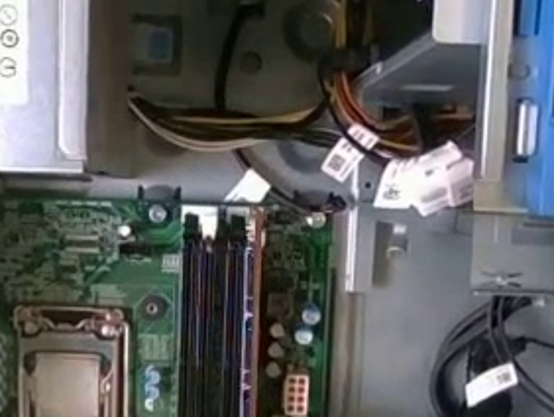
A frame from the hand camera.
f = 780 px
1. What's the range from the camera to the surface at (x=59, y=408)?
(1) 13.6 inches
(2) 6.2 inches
1
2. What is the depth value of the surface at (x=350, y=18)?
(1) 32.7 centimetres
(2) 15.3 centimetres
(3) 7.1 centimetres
1
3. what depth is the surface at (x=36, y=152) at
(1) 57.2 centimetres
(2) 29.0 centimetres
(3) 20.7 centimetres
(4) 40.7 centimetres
3
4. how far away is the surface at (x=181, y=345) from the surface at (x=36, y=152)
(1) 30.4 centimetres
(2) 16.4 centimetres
2
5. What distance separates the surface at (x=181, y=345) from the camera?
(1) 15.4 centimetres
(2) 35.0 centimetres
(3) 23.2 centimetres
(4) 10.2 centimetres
2
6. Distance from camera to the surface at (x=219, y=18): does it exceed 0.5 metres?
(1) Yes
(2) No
2
